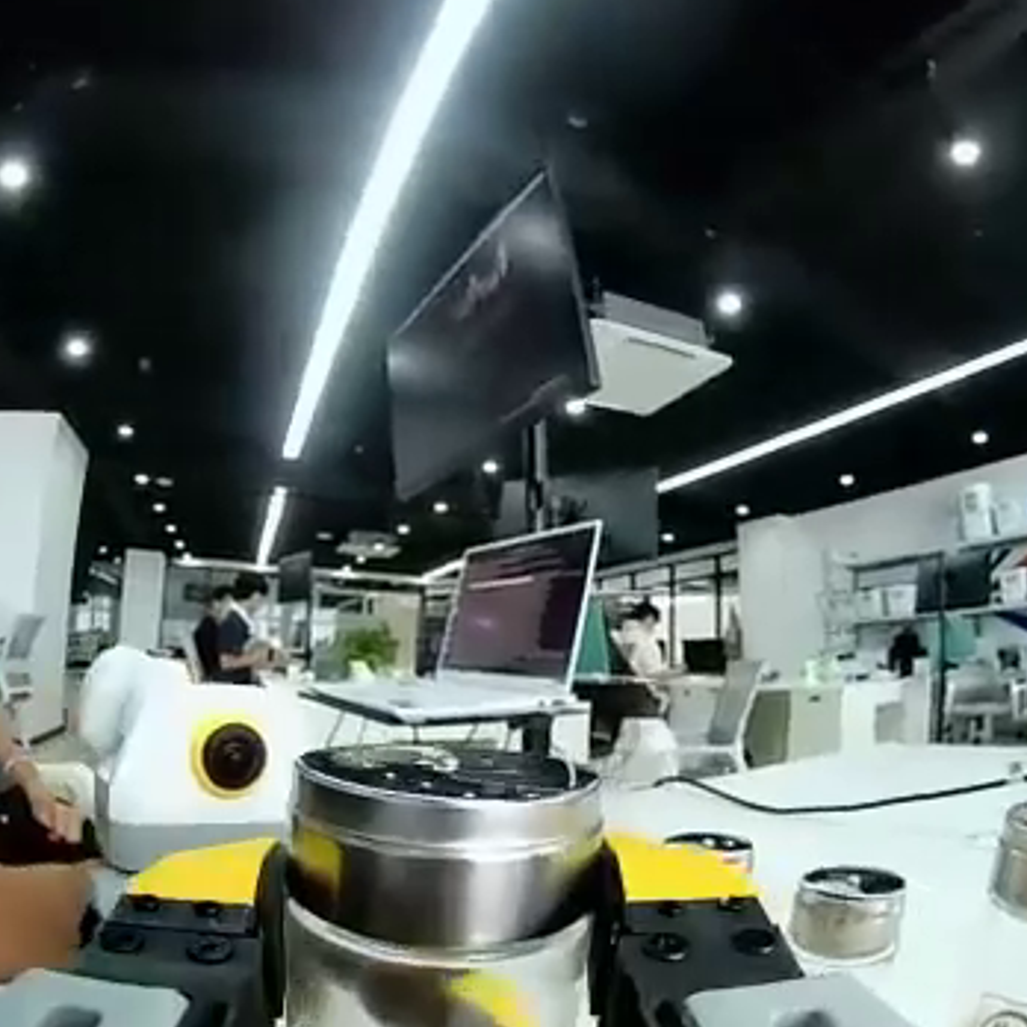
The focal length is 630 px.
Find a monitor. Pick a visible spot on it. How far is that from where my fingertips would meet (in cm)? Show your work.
Where the fingertips would meet: pixel (491, 820), depth ≈ 12.8 cm
Monitor: pixel (520, 597), depth ≈ 92.3 cm
Ahead = object depth − fingertip depth = 92.3 − 12.8 = 79.5 cm
Right of the fingertips ≈ 10.9 cm
Down from the fingertips ≈ -0.9 cm
Distance = √(ahead² + right² + down²) = √(79.5² + 10.9² + (-0.9)²) = 80.2 cm
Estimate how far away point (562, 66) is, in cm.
179.6
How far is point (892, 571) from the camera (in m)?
4.26
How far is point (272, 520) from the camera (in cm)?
637.7
